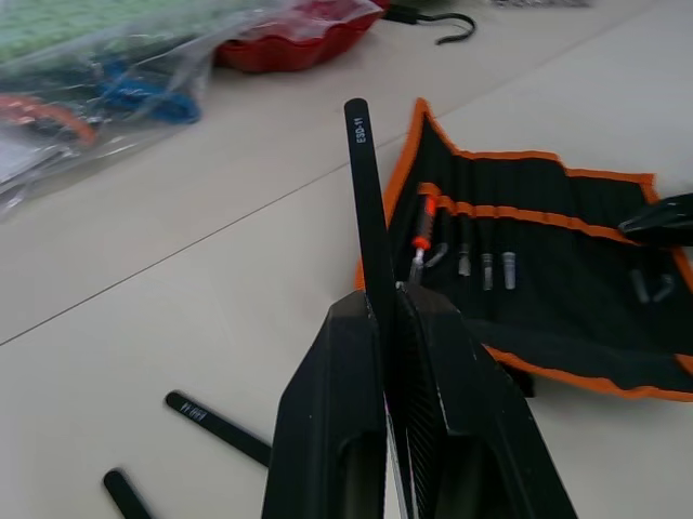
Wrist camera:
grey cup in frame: No.
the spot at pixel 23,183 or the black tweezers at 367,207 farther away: spot at pixel 23,183
